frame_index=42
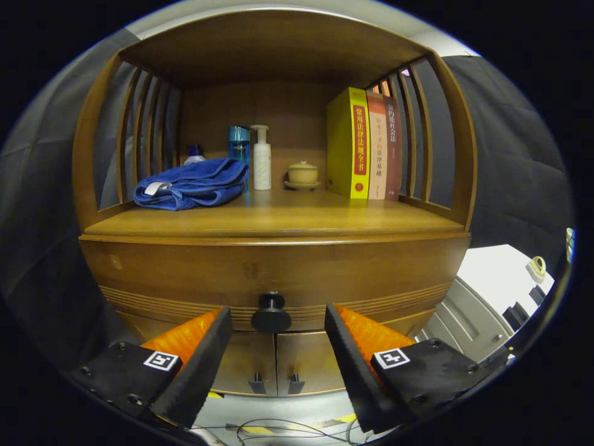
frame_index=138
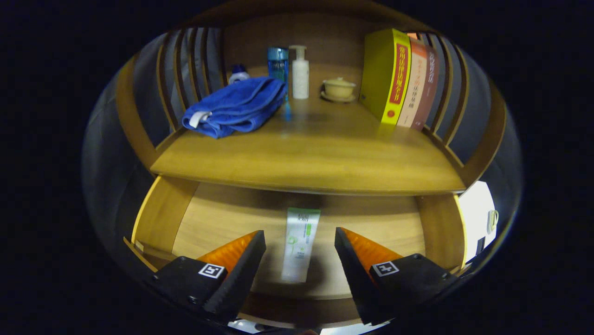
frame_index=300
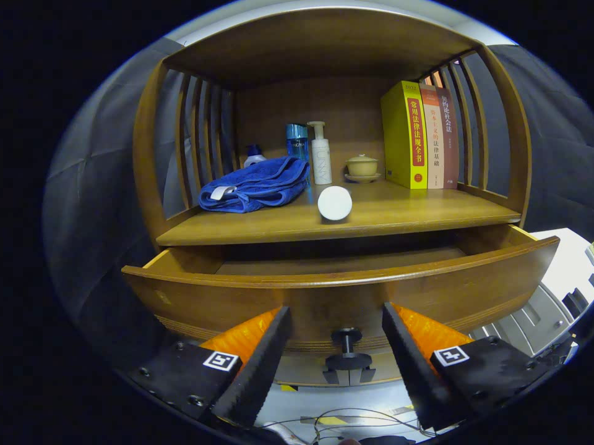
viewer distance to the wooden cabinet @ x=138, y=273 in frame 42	18.2 cm
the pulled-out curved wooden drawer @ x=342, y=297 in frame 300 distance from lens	13.3 cm
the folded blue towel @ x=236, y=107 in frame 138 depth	20.0 cm
